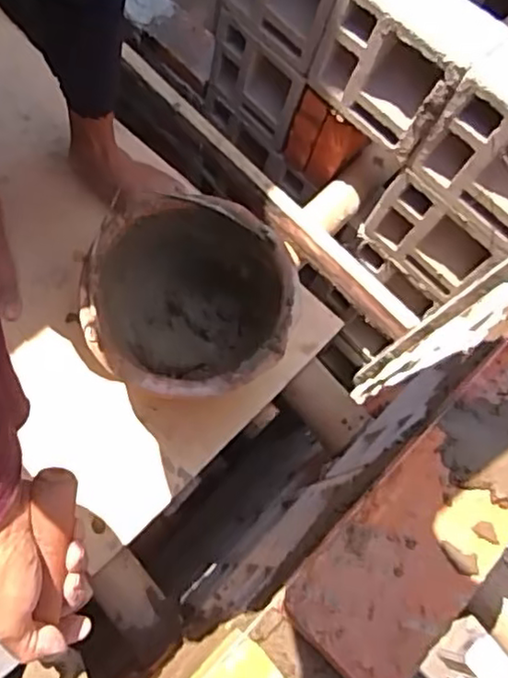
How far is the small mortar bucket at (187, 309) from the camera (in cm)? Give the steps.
Edges: (79, 295), (295, 295)
Physical size ≈ 26.9 cm
Size in pixels = 295 - 79 = 216 px
Focal length ≈ 650 px
Depth = focal length × physical size / size in pixels = 650 × 26.9 / 216 = 80.9 cm
